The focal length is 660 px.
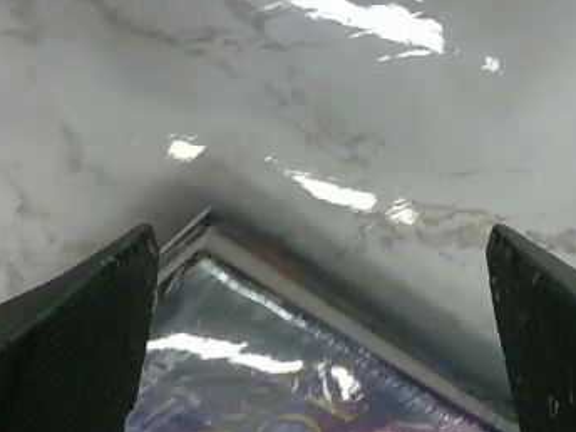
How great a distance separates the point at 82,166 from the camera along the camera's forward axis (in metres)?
0.185

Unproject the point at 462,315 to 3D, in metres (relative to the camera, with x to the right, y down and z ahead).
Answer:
(0.060, 0.034, 0.224)

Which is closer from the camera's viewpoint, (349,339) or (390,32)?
(390,32)

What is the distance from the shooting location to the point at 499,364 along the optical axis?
0.244 m

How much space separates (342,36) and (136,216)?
8.6 centimetres

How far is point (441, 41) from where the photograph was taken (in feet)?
0.486

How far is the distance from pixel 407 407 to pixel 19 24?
0.157 meters

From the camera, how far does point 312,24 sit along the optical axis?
0.147m

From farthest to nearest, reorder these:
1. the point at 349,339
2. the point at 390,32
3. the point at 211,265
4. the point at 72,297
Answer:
1. the point at 349,339
2. the point at 211,265
3. the point at 390,32
4. the point at 72,297

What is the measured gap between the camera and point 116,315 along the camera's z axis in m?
0.122

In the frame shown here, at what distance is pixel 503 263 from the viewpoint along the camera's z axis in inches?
5.24

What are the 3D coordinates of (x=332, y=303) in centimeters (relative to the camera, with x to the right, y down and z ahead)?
(1.4, 2.7, 20.6)

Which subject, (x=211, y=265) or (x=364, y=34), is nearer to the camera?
(x=364, y=34)

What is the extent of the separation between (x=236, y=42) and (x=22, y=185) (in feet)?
0.266

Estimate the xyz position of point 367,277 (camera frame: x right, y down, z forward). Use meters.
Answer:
(0.026, 0.019, 0.212)

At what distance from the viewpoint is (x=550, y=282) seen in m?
0.107

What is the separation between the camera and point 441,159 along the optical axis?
17.4cm

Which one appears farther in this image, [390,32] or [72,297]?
[390,32]

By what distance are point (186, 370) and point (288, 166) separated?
0.068 meters

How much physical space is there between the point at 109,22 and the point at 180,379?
106 mm

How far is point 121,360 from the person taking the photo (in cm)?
12.5

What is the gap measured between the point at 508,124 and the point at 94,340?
0.367 ft

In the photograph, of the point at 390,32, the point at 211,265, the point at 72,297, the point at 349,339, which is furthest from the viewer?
the point at 349,339
